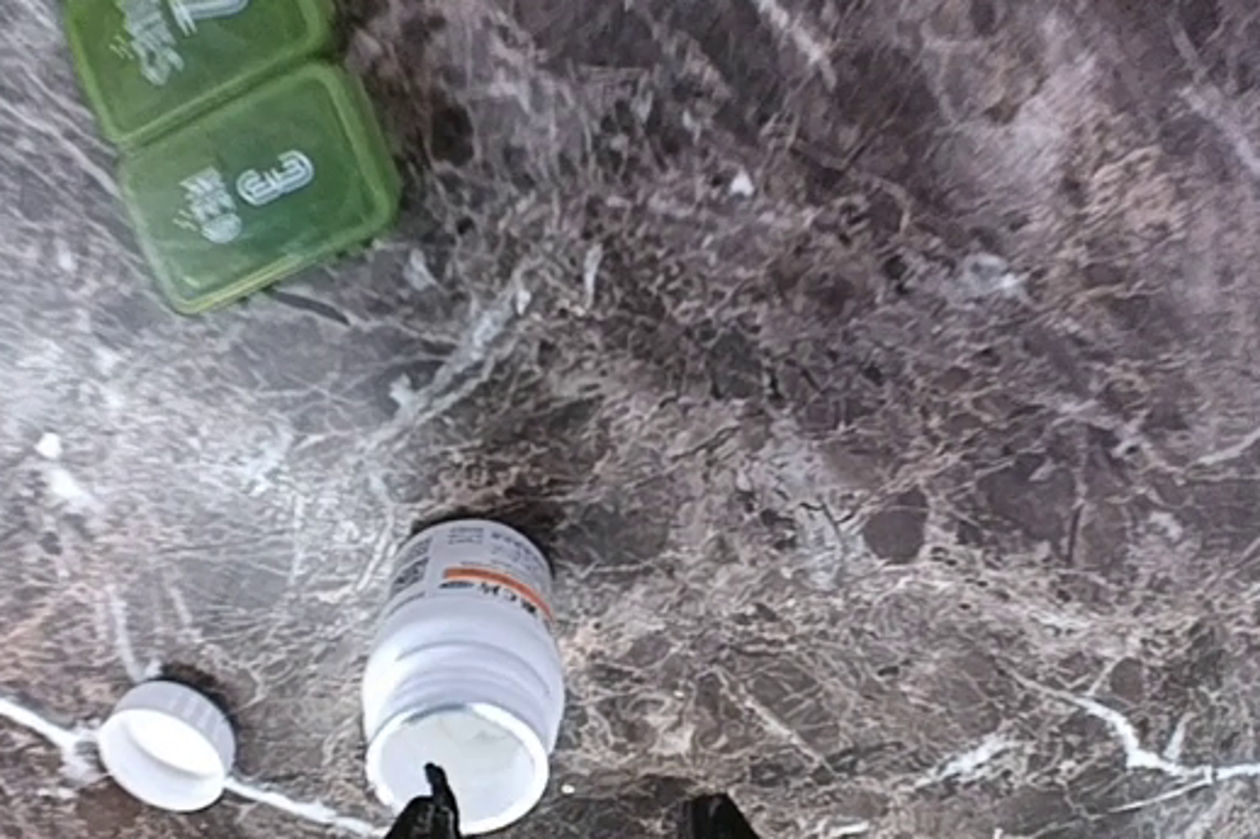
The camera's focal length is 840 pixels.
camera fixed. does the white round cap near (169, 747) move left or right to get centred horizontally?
Right
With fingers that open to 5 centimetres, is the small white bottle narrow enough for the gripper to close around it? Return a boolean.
True
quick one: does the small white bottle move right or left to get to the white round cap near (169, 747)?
Left
